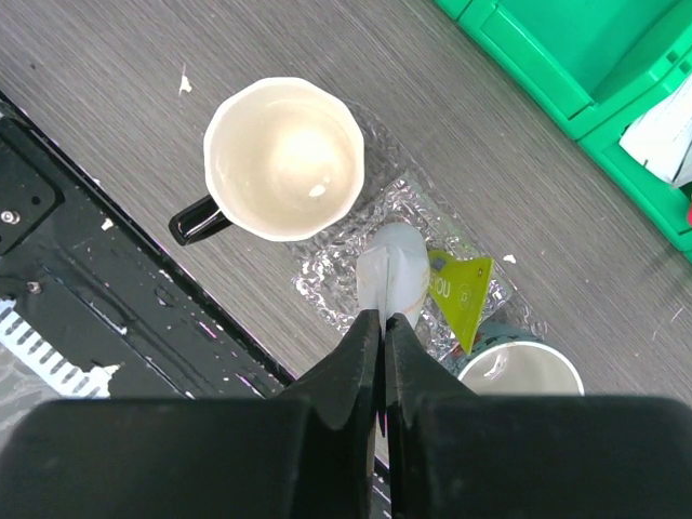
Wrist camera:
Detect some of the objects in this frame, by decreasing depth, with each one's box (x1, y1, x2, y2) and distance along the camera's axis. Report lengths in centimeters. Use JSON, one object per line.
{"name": "white mug", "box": [457, 341, 584, 396], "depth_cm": 36.8}
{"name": "white mug", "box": [169, 78, 364, 245], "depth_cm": 33.6}
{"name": "clear plastic wrap", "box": [289, 103, 544, 361], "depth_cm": 27.6}
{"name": "yellow-green plastic piece", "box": [429, 250, 493, 354], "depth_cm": 24.4}

